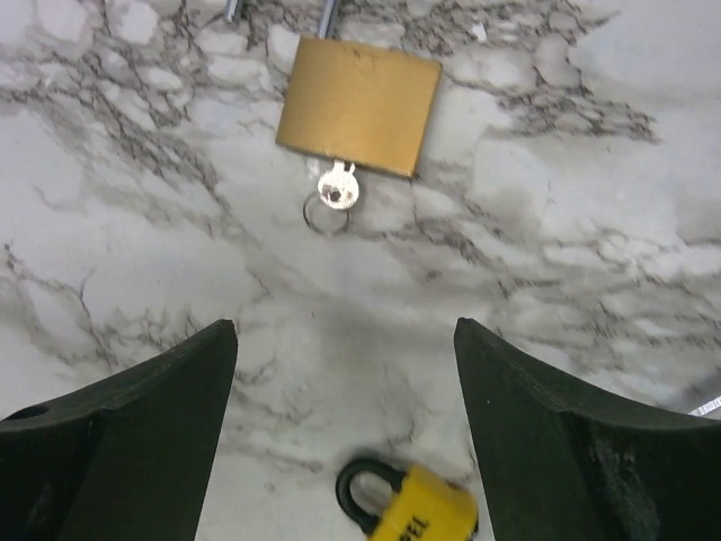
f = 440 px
> Quick check: how far is point (655, 191) from point (193, 220)? Measure in inches. Roughly is fine. Leave out the unit.
9
> distance camera point (593, 231)
Measure in inches. Roughly is fine. Leave out the unit.
8
> If I'm looking through this camera, how far away is point (655, 191)? Measure in inches. Roughly is fine. Leave out the unit.
8
